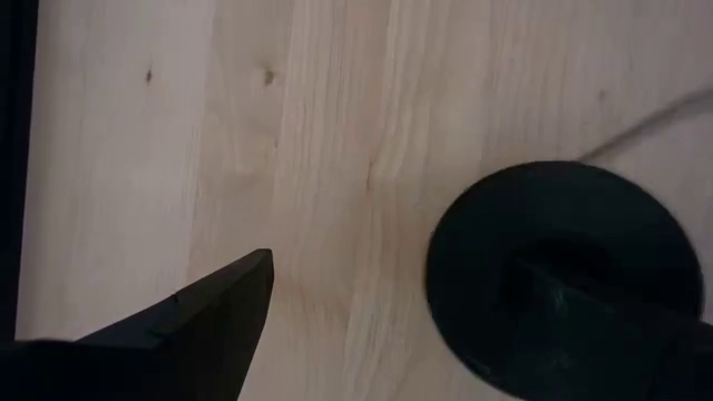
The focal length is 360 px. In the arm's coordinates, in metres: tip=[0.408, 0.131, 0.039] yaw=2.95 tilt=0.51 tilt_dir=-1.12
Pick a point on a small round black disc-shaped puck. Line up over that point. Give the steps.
Small round black disc-shaped puck: pixel (555, 215)
Spot straight below the gripper: (416, 254)
Gap right in the image ≈ 0.048 m
Gap up in the image ≈ 0.014 m
Image right, in the arm's axes = (cos(yaw), sin(yaw)) = (cos(2.95), sin(2.95)) = (-0.982, 0.190)
Image up, in the arm's axes = (-sin(yaw), cos(yaw)) = (-0.190, -0.982)
Move = gap right × image right + gap up × image up = 0.048 × (-0.982, 0.190) + 0.014 × (-0.190, -0.982) = (-0.050, -0.005) m
New position = tip + move = (0.408, 0.131) + (-0.050, -0.005) = (0.358, 0.126) m
Distance to move = √((-0.050)² + (-0.005)²) = 0.050 m
Lined up to begin with (within 0.02 m)? 0.050 ≥ 0.02, so no
